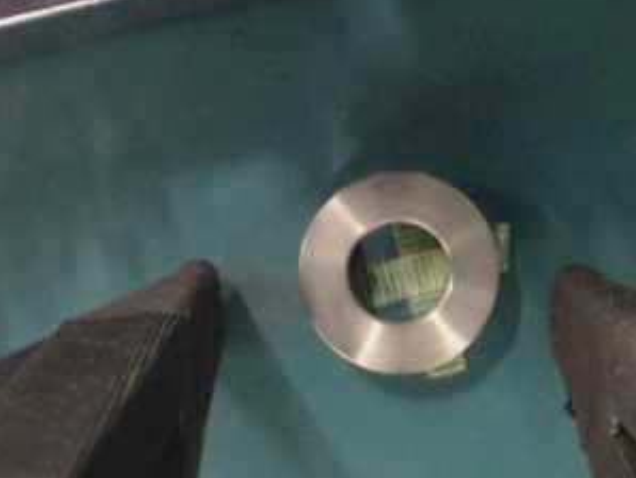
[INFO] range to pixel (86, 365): 4.5 inches
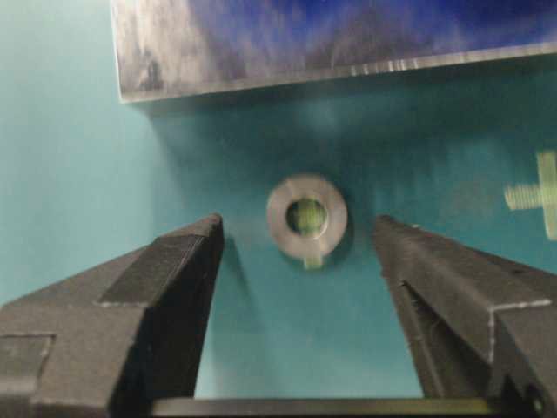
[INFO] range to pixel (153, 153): 6.8 inches
